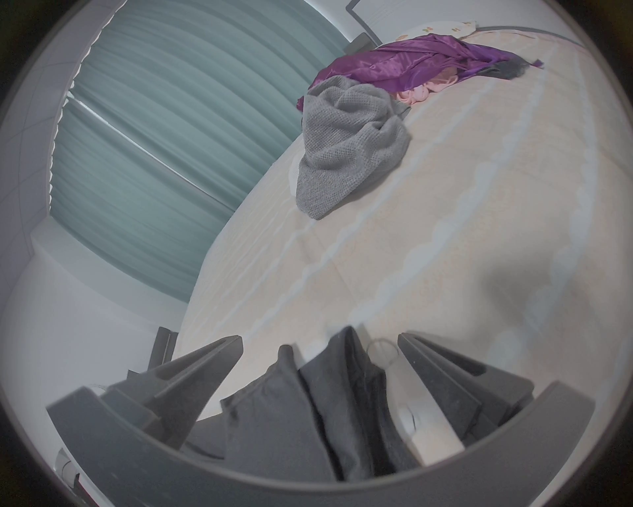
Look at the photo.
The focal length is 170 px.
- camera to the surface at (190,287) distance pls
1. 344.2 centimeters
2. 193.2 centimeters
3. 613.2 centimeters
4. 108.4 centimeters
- 2. 193.2 centimeters
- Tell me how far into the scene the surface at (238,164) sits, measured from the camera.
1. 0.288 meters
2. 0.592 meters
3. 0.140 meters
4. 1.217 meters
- 4. 1.217 meters
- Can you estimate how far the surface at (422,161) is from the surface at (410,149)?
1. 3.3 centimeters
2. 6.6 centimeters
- 1. 3.3 centimeters
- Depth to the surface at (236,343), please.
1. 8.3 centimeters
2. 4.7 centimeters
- 1. 8.3 centimeters
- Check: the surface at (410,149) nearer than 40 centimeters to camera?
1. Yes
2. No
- 1. Yes
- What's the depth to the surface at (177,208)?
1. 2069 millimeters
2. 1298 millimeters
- 2. 1298 millimeters
